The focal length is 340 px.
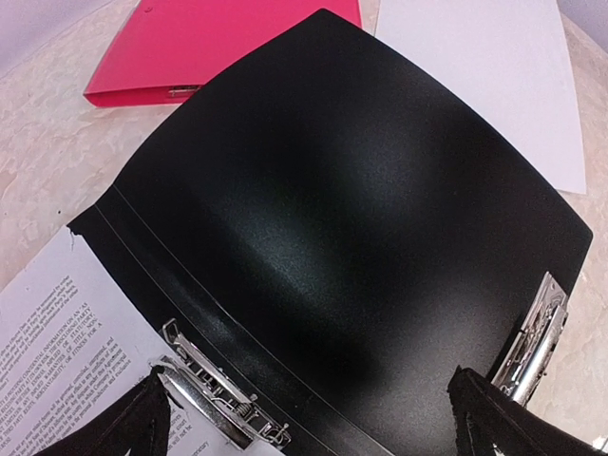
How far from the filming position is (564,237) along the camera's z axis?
8.32 inches

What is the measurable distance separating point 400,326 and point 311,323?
5.3 cm

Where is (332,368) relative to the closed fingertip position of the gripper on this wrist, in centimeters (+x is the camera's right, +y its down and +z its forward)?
(1.5, 2.8, 8.4)

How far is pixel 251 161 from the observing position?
8.45 inches

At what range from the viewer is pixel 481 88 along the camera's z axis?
0.875 feet

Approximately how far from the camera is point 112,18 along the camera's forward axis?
0.991 feet

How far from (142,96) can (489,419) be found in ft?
0.970

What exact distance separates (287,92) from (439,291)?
0.563 ft

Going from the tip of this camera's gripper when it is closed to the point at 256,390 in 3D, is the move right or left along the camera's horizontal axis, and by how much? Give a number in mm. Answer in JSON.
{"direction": "left", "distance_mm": 29}

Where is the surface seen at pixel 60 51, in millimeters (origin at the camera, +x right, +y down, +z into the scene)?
(-290, -210, 285)

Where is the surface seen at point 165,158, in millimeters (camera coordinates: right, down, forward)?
(-96, -49, 215)

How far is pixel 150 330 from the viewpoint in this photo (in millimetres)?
177

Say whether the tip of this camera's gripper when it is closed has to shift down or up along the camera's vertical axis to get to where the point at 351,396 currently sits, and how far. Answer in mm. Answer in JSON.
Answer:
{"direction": "down", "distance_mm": 44}

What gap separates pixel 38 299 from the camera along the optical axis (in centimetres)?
17.4

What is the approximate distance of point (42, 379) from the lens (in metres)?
0.154

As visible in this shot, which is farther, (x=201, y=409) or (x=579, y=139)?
(x=579, y=139)

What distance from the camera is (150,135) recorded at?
219 mm

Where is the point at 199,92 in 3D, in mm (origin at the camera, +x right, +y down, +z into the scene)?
(-78, -101, 228)

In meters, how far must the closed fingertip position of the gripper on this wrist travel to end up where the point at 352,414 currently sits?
0.097

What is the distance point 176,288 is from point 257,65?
6.85 inches

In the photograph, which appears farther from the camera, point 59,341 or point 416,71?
point 416,71

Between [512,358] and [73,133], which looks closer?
[512,358]

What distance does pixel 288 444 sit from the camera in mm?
160

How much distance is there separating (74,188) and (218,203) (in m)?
0.129

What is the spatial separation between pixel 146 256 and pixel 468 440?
0.650 ft
